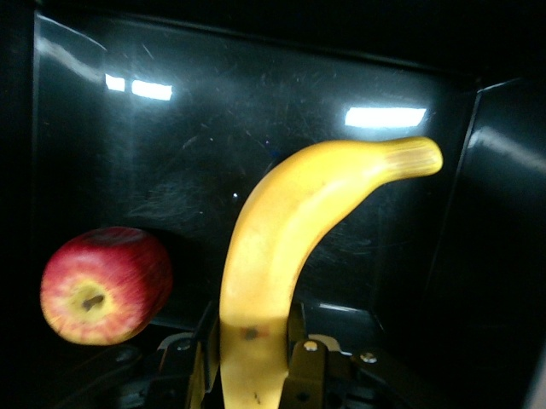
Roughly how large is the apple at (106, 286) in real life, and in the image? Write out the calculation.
True span ≈ 7.0 cm
Endpoints: (106, 227), (106, 344)
Apparent span = 344 - 227 = 117 px
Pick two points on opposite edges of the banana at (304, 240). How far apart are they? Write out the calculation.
True span ≈ 11.3 cm
Endpoints: (220, 365), (371, 142)
Apparent span = √((371 - 220)² + (365 - 142)²) = 269 px
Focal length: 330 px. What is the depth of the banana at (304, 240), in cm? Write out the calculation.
Depth = focal length × true span / apparent span = 330 × 11.3 / 269 = 13.9 cm
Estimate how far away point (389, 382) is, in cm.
9.7
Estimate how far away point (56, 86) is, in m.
0.23
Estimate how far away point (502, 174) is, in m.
0.19
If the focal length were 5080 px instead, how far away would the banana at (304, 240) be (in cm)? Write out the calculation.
Depth = focal length × true span / apparent span = 5080 × 11.3 / 269 = 213.4 cm
